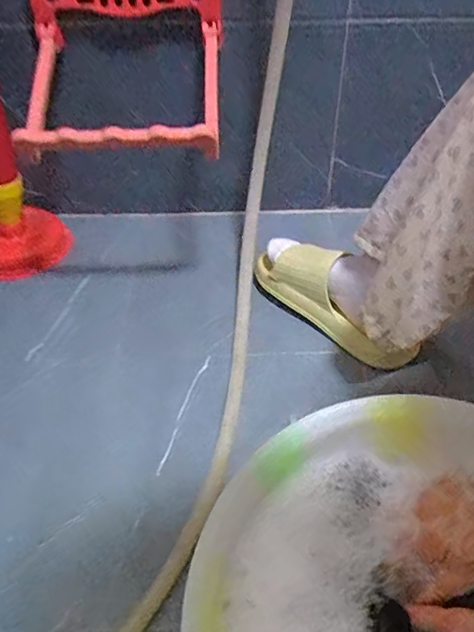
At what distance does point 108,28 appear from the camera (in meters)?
0.66

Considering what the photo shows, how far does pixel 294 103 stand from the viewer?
0.73 m

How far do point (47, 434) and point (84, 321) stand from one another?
171 millimetres

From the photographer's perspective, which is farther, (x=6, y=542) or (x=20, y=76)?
(x=20, y=76)

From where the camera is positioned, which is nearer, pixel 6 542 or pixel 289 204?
pixel 6 542

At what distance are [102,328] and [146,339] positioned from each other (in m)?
0.06

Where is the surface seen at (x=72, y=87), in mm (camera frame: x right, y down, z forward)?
(-206, -287, 684)

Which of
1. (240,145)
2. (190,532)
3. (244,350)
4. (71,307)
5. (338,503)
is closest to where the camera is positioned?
(338,503)

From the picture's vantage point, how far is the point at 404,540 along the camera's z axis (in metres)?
0.42

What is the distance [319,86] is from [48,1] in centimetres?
34.8

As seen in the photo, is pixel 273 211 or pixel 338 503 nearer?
pixel 338 503

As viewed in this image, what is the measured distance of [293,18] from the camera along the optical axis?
63.5cm

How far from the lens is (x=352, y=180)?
0.84 meters

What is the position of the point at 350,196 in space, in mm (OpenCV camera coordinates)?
(186, -194, 860)

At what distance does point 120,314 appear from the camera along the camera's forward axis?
0.73 metres

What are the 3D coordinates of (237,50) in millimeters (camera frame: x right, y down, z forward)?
(1, -352, 711)

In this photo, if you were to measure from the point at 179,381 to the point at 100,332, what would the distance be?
137 mm

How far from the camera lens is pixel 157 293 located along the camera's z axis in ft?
2.48

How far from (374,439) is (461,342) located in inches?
10.28

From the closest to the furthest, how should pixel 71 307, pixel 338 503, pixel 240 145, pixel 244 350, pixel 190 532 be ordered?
pixel 338 503, pixel 190 532, pixel 244 350, pixel 71 307, pixel 240 145

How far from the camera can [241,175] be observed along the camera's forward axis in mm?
826

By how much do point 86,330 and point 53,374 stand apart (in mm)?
76

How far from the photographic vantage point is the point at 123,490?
54.4 centimetres
